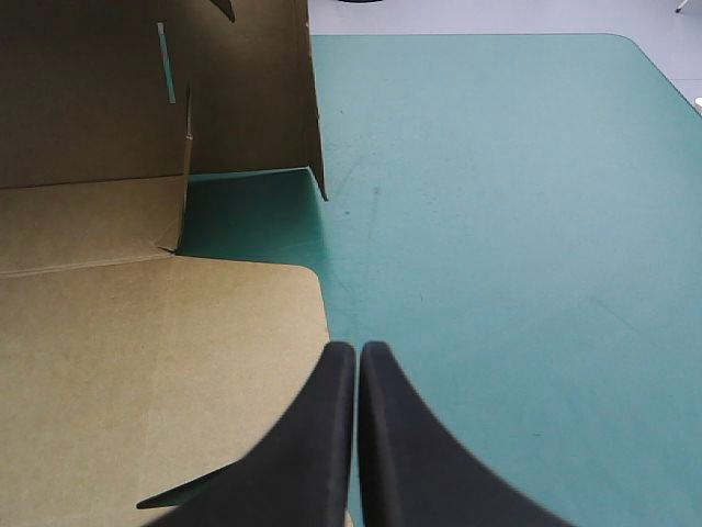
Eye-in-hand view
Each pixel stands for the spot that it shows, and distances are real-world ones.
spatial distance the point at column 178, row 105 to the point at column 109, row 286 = 14.0 centimetres
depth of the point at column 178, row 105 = 40.3 centimetres
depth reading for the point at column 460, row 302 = 35.1 centimetres
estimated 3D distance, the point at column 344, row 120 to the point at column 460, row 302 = 25.6 centimetres
